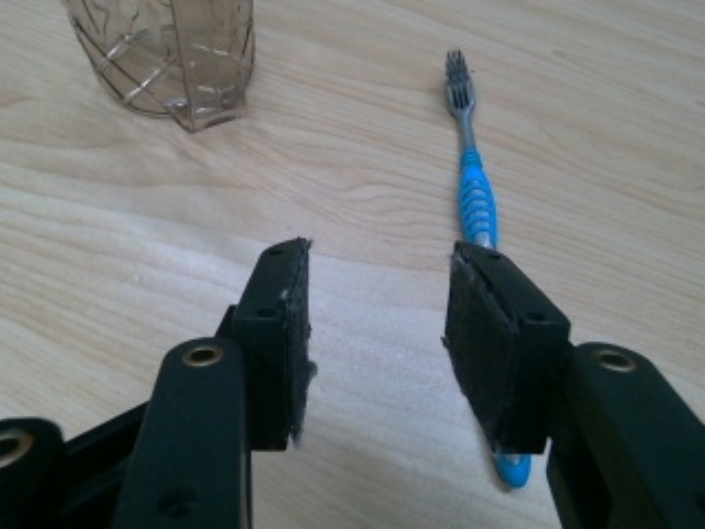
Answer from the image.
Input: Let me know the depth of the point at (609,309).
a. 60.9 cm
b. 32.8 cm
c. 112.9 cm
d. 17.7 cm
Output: d
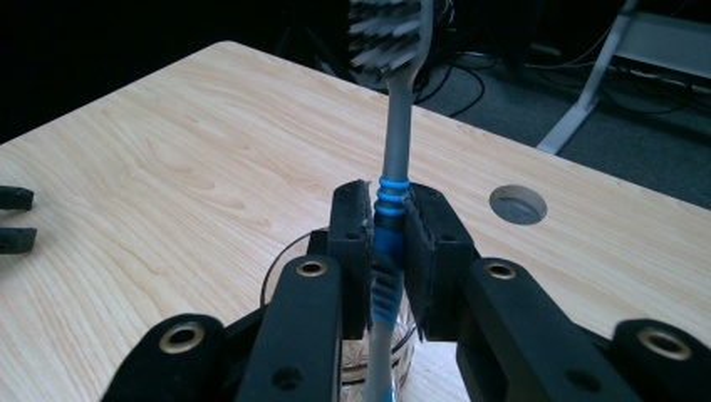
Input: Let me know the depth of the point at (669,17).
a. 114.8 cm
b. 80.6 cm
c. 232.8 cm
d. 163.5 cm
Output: a
